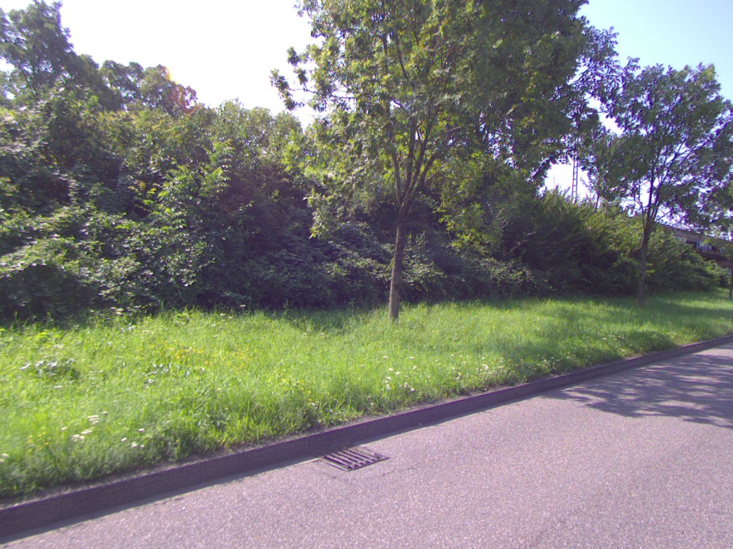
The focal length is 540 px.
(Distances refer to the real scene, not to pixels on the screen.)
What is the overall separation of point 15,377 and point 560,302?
59.0 ft

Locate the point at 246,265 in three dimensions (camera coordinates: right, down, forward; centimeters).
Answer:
(-283, -21, 1247)

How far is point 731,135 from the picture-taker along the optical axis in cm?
1957

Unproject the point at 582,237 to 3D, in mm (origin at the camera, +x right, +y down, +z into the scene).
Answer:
(10498, -1719, 26942)

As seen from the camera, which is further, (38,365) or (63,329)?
(63,329)

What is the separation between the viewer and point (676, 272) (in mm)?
34489

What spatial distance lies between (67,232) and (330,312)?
5955mm

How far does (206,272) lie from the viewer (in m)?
11.4

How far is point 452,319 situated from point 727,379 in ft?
18.9

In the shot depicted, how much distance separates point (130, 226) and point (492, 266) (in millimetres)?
13096

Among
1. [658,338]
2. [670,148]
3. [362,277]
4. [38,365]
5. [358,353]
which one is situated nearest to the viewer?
[38,365]

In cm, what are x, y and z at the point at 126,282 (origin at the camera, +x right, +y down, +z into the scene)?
(-456, 14, 990)

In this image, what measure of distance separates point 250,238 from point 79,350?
817 centimetres

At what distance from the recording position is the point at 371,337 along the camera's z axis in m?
9.83

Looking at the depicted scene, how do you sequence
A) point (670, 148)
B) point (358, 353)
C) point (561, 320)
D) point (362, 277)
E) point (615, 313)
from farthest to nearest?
point (670, 148)
point (615, 313)
point (362, 277)
point (561, 320)
point (358, 353)

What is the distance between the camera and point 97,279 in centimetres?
957

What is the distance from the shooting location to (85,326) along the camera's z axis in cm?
840

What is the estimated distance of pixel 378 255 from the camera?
1717 cm

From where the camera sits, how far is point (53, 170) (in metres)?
12.4

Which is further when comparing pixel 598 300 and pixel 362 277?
pixel 598 300

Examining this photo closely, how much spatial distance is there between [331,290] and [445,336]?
12.1 feet

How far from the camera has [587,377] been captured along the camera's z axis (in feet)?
27.8

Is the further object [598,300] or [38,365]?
[598,300]
